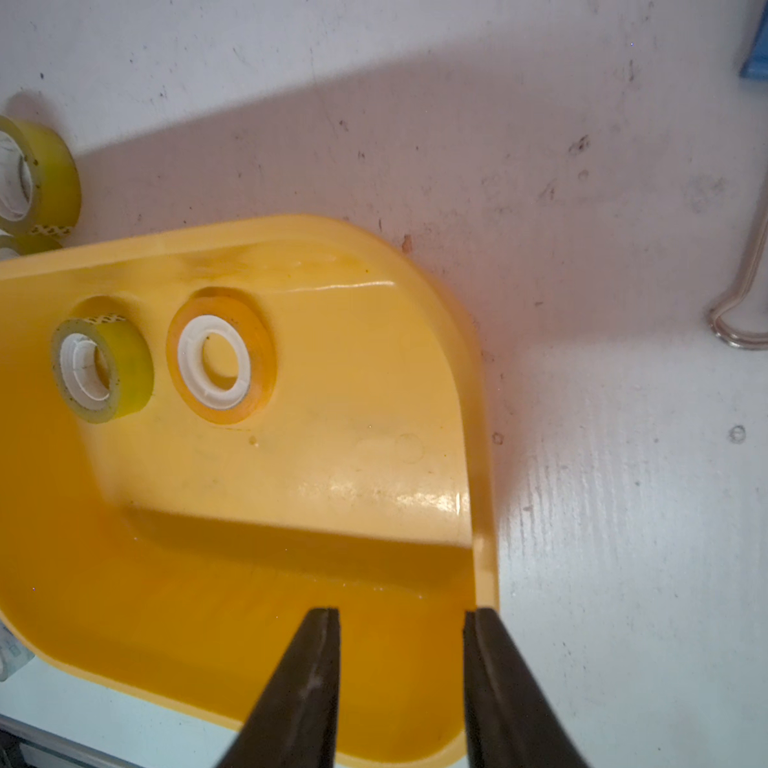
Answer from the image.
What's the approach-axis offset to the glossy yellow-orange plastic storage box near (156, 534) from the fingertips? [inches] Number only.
4.9
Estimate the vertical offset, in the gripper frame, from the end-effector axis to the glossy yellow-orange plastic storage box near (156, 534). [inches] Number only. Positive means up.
-3.7
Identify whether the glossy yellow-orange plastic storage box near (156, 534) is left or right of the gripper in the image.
left
